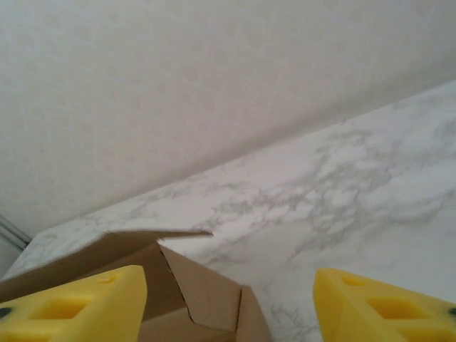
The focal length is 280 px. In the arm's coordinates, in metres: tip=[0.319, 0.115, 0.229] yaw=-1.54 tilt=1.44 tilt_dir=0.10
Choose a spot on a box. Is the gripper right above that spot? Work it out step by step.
Box: at (195, 304)
Going straight down, the gripper lands: below the picture
Offset right in the picture ≈ -0.061 m
Offset up in the picture ≈ 0.046 m
Picture right, in the arm's axes = (cos(yaw), sin(yaw)) = (cos(-1.54), sin(-1.54)) = (0.031, -1.000)
Picture up, in the arm's axes = (-sin(yaw), cos(yaw)) = (1.000, 0.031)
Move = offset right * picture right + offset up * picture up = -0.061 * (0.031, -1.000) + 0.046 * (1.000, 0.031) = (0.044, 0.062) m
New position = tip + move = (0.319, 0.115) + (0.044, 0.062) = (0.363, 0.177) m
Length of the move = sqrt(0.044^2 + 0.062^2) = 0.076 m
Lined up (within 0.02 m)? 0.076 >= 0.02, so no
